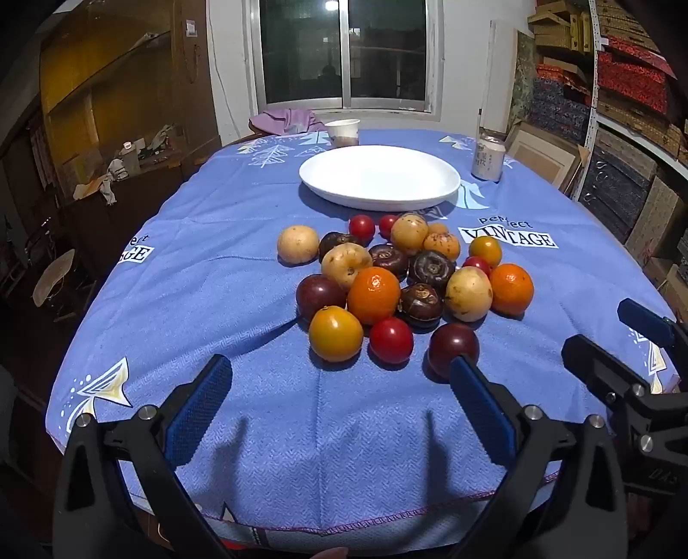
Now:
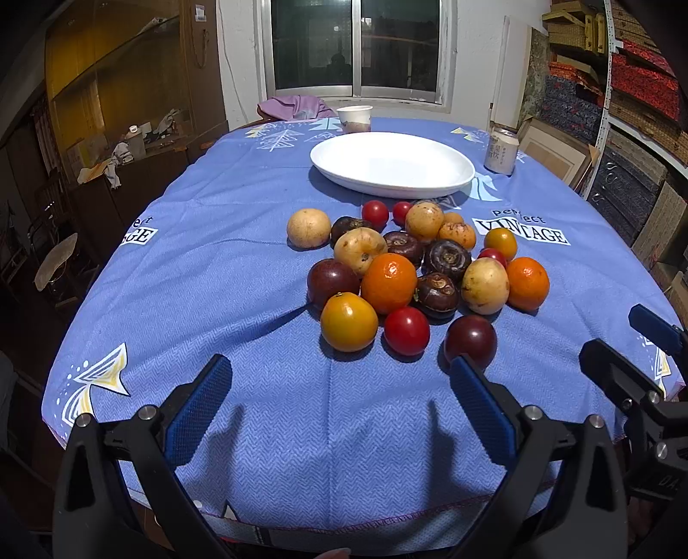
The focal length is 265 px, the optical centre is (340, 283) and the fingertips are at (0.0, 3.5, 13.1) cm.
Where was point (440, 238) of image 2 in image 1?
[424, 249]
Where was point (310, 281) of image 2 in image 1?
[299, 296]
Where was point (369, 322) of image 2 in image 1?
[355, 334]
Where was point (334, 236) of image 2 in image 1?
[322, 252]
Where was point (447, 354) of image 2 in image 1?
[431, 361]
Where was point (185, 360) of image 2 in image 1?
[183, 372]
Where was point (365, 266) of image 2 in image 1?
[350, 280]
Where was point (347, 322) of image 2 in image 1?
[333, 334]
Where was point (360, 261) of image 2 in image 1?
[346, 275]
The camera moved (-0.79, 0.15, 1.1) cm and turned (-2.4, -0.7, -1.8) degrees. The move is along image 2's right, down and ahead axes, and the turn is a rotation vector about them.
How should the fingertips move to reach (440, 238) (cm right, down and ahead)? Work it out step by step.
In image 1: (424, 249)
Lens distortion: too large to triangulate
Estimated depth ≈ 24.0 cm
Right of the camera ≈ 9.6 cm
Down from the camera ≈ -4.4 cm
Offset = (right, down, depth) − fingertips = (9.6, -4.4, 24.0) − (0.0, 3.5, 13.1) = (9.6, -7.9, 10.9) cm
Between the fingers? no
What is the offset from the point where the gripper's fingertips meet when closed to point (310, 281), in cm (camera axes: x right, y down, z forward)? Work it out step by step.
In image 1: (299, 296)
Lens distortion: small
With the camera's turn undone = (299, 296) rotated by (2.4, 0.7, 1.8) degrees = (302, 284)
Disparity in x = 302 − 310 = -8 px, too small to triangulate
Estimated depth ≈ 19.0 cm
Right of the camera = (x − centre x) × depth / focal length = (310 − 340) × 19.0 / 265 = -2.2 cm
Down from the camera = (y − centre y) × depth / focal length = (281 − 283) × 19.0 / 265 = -0.1 cm
Offset = (right, down, depth) − fingertips = (-2.2, -0.1, 19.0) − (0.0, 3.5, 13.1) = (-2.2, -3.6, 5.9) cm
Between the fingers? no
